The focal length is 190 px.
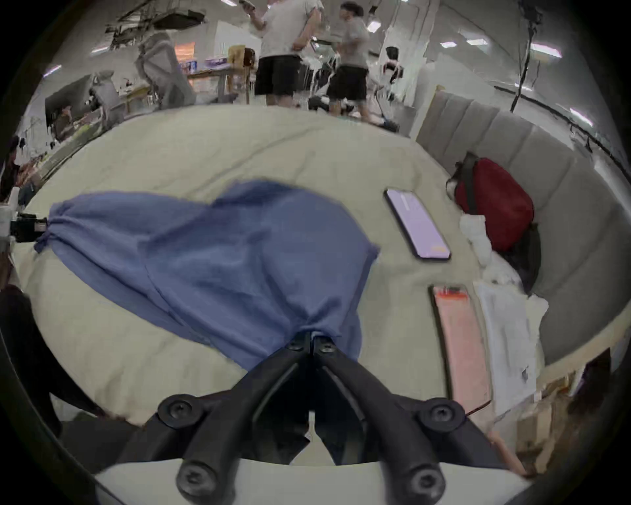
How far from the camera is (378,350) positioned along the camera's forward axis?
0.147 m

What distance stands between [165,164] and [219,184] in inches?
6.59

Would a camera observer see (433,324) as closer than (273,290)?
No

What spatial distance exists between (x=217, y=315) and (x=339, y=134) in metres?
0.605

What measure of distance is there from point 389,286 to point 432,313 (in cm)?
6.2

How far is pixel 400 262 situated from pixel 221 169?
1.026 ft

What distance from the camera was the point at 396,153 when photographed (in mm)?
520

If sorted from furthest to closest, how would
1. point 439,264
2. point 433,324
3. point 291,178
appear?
point 291,178, point 439,264, point 433,324

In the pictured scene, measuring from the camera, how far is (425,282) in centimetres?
20.8

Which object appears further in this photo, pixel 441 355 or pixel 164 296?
pixel 441 355

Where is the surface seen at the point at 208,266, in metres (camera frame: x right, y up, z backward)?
(-0.096, -0.012, -0.151)

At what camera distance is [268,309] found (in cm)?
13.5

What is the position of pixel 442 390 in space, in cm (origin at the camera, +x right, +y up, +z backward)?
(12.7, -13.7, -12.4)

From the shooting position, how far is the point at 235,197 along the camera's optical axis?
223 mm

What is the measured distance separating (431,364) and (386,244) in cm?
15.5

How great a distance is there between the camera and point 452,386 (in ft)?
0.402

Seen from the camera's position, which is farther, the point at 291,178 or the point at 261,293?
the point at 291,178

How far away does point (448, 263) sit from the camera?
0.238 metres

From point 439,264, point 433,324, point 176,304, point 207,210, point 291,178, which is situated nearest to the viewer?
point 176,304

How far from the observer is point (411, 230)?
0.259 m

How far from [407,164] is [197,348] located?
61.0cm

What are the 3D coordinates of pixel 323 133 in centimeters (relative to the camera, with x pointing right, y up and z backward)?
(2.3, 36.0, -49.2)

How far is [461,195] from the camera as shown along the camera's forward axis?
36.9 centimetres
